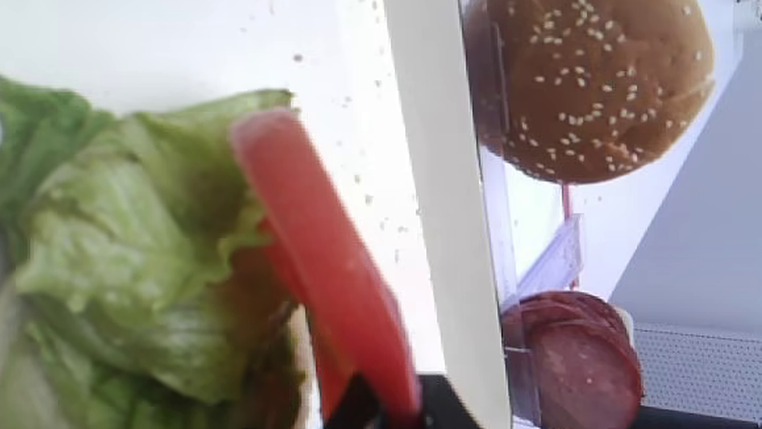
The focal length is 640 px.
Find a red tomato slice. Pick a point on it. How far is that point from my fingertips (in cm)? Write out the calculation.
Where the fingertips would meet: at (401, 419), depth ≈ 12.1 cm
Red tomato slice: at (320, 255), depth ≈ 9.9 cm
Ahead = object depth - fingertip depth = 9.9 - 12.1 = -2.2 cm
Right of the fingertips ≈ -1.3 cm
Down from the fingertips ≈ -3.0 cm
Straight-line distance = sqrt(ahead^2 + right^2 + down^2) = sqrt((-2.2)^2 + (-1.3)^2 + (-3.0)^2) = 3.9 cm
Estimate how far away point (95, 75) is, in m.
0.131
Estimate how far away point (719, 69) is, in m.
1.069
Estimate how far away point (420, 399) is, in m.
0.104
